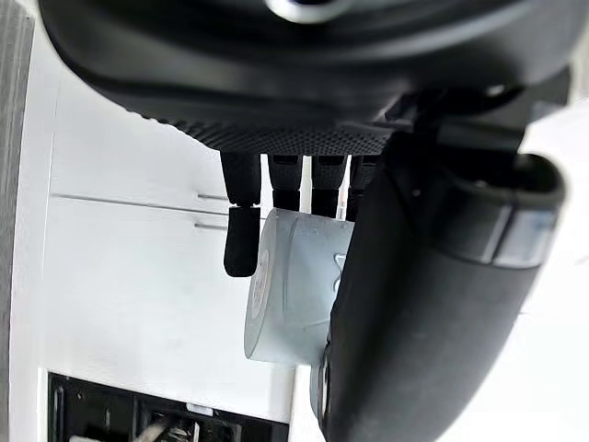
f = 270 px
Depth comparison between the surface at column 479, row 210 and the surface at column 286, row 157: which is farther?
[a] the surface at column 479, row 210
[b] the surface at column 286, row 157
b
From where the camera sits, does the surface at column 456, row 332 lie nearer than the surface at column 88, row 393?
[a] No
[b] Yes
b
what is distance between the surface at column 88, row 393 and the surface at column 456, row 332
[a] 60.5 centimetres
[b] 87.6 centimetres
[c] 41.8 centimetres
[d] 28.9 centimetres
b
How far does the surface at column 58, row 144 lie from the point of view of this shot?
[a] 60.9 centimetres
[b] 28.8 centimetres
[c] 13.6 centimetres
a
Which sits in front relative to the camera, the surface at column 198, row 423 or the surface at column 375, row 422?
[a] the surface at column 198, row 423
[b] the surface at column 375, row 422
b
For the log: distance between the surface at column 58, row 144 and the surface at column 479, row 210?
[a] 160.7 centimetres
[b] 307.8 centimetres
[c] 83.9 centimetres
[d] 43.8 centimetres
c
